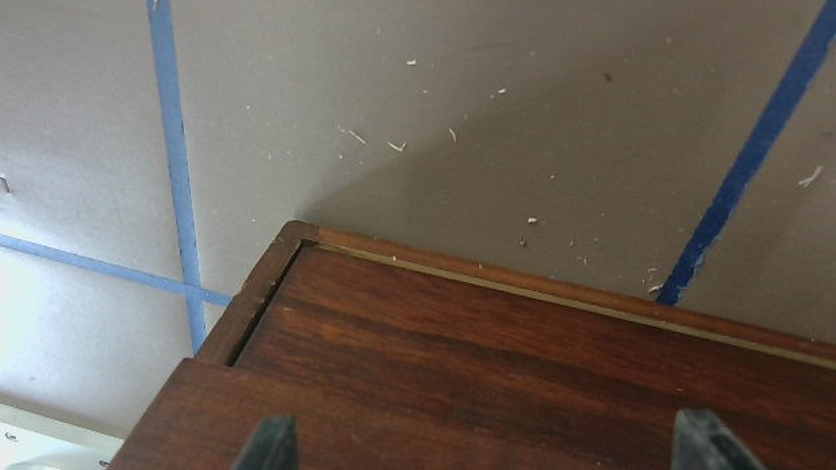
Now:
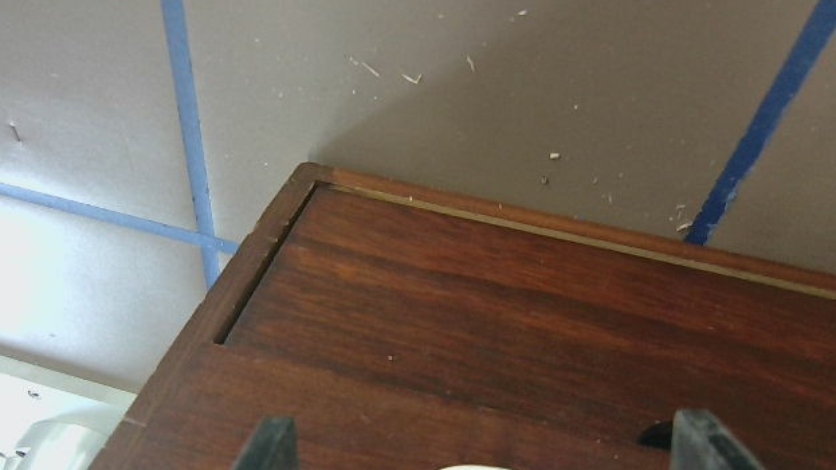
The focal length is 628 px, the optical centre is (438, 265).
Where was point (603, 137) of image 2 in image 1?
[578, 205]
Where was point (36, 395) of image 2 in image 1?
[14, 437]
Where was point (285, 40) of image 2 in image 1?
[275, 108]
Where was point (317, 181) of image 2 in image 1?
[303, 240]
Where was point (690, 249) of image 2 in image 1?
[661, 309]
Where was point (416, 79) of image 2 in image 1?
[401, 147]
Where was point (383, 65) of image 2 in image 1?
[369, 133]
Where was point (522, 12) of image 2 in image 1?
[502, 90]
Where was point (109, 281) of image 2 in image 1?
[93, 327]
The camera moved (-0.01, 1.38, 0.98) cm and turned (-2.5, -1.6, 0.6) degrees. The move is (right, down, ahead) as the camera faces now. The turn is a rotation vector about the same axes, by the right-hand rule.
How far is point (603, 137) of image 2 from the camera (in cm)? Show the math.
Match in image 1: (578, 205)
Lens distortion: small
With the camera's turn undone = (578, 205) rotated by (2.5, 1.6, -0.6) degrees = (597, 175)
Parallax in y = 175 − 137 = 38 px
Pixels from centre = 175 − 265 = -90 px
Depth = (focal length × move down − pixels from centre × move ahead) / parallax = (628 × 1.38 − (-90) × 0.98) / 38 = (866.64 − (-88.2)) / 38 = 954.84 / 38 = 25.1 cm
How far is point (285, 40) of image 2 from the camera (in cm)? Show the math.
Match in image 1: (275, 108)
Lens distortion: small
With the camera's turn undone = (275, 108) rotated by (2.5, 1.6, -0.6) degrees = (290, 81)
Parallax in y = 81 − 40 = 41 px
Pixels from centre = 81 − 265 = -184 px
Depth = (focal length × move down − pixels from centre × move ahead) / parallax = (628 × 1.38 − (-184) × 0.98) / 41 = (866.64 − (-180.32)) / 41 = 1046.96 / 41 = 25.5 cm
